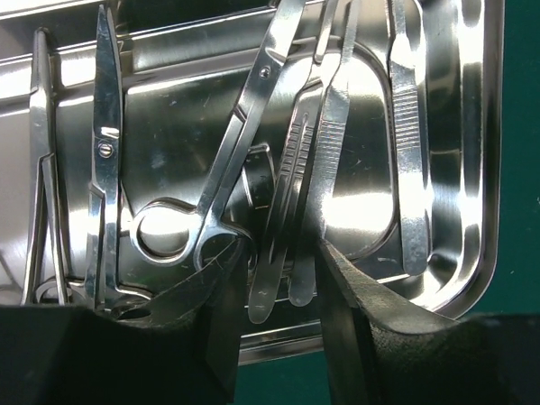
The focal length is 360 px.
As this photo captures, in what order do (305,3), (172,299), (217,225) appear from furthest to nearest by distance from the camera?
1. (217,225)
2. (305,3)
3. (172,299)

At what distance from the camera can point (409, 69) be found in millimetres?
132

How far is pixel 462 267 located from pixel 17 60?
0.649 ft

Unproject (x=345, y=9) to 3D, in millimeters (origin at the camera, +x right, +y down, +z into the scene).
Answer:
(27, -69, 126)

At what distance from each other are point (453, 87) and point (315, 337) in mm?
125

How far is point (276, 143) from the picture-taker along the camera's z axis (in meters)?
0.14

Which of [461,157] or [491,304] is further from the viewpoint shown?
[491,304]

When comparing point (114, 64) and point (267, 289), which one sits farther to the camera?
point (267, 289)

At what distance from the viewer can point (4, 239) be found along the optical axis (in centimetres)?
14.9

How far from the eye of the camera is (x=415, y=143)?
0.462 ft

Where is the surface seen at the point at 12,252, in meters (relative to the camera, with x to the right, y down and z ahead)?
(-0.108, 0.021, 0.151)

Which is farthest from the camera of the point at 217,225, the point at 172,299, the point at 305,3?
the point at 217,225

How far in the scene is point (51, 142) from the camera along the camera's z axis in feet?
0.45

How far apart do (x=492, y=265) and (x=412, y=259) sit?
0.04 metres

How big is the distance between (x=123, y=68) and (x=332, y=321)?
0.371 ft

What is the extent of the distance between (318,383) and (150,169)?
13.4 centimetres

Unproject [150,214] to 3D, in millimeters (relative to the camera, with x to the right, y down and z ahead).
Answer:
(-49, 5, 148)

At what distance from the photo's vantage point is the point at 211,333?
74mm

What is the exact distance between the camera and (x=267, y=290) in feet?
0.52

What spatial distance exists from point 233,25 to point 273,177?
0.06m

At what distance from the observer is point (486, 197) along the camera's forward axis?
147 mm

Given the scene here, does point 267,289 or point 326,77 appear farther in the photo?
point 267,289

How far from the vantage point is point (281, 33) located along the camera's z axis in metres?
0.13
